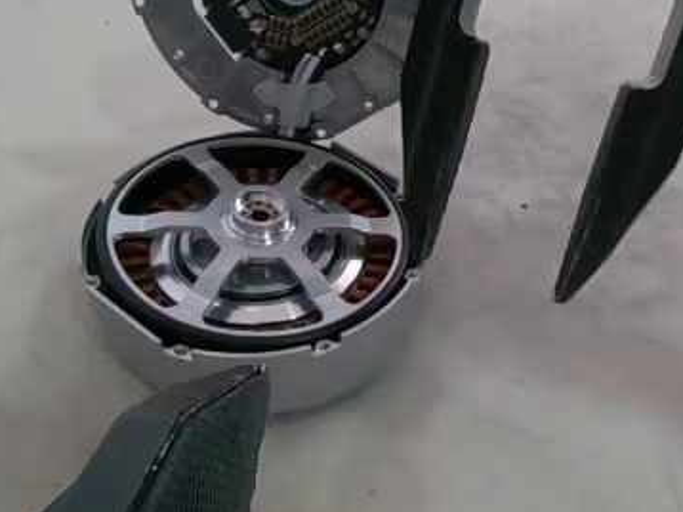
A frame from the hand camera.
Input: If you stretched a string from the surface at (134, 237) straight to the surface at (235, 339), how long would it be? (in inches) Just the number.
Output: 1.8
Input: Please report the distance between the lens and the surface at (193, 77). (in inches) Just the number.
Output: 9.0
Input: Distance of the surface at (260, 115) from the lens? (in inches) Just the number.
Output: 9.1
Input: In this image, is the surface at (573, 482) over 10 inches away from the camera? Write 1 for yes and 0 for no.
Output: 0
